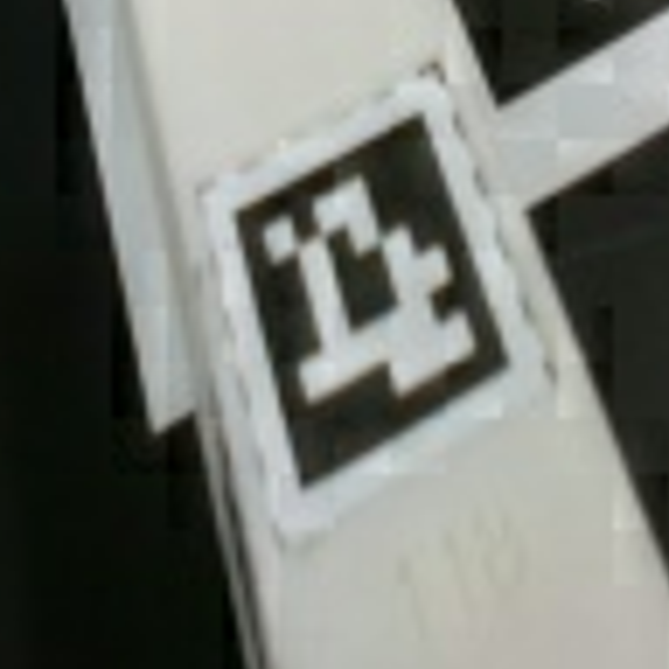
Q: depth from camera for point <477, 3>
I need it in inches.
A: 6.1 inches
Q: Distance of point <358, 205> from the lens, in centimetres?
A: 10.3 centimetres
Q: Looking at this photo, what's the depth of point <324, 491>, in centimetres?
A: 9.1 centimetres
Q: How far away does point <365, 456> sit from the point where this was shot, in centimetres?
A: 9.2 centimetres
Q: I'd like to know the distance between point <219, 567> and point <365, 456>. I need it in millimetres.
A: 37 millimetres
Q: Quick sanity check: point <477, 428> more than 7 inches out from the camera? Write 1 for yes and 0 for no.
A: 0
